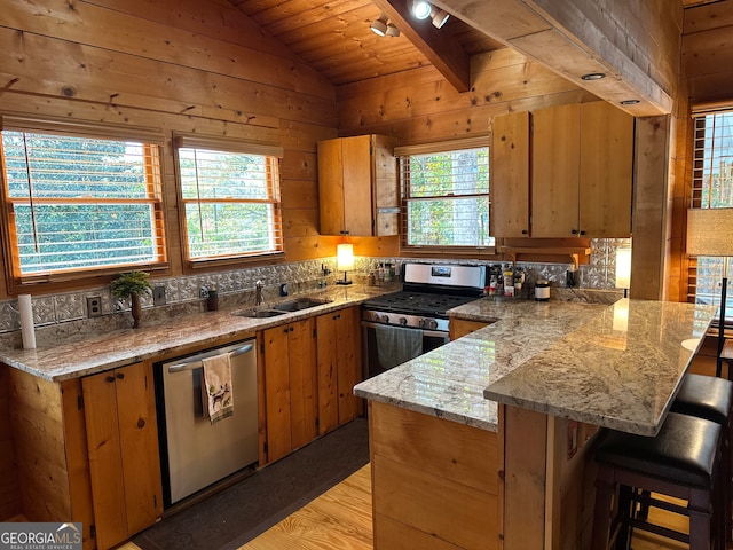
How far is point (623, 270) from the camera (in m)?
3.123
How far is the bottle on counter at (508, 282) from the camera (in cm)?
369.9
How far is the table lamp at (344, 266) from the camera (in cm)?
446.9
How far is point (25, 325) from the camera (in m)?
2.635
